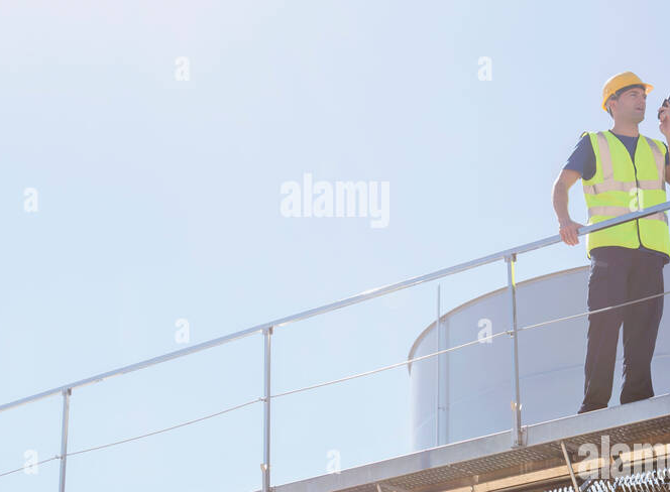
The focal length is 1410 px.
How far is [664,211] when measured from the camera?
9.03 m

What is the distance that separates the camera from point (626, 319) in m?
9.18

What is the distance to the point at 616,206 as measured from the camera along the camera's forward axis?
9.56m

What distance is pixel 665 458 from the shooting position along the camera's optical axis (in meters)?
8.22

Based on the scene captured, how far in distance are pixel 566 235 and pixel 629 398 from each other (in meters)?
1.10

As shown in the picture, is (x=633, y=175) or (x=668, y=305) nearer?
(x=633, y=175)

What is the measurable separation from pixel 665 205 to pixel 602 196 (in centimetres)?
74

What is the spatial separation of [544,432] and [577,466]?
297mm

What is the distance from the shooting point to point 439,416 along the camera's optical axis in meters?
14.0

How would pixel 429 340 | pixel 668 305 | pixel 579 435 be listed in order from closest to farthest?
pixel 579 435, pixel 668 305, pixel 429 340

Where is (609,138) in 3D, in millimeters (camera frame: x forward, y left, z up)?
(9704, -1886, 737)

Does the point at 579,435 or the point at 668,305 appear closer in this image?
the point at 579,435

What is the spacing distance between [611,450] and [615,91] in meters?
2.76

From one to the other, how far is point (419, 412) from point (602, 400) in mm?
5965

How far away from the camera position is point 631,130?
32.6 ft

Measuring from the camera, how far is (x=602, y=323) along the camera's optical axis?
9.16 m

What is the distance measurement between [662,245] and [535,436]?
1659mm

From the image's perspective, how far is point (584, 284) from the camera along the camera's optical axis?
13.1 m

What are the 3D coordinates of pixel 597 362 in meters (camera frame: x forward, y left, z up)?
(9.12, -1.69, -0.75)

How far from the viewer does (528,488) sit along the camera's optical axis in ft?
29.8

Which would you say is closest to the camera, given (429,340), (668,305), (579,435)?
(579,435)

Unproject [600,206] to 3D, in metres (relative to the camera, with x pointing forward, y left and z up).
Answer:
(9.56, -1.80, 0.27)
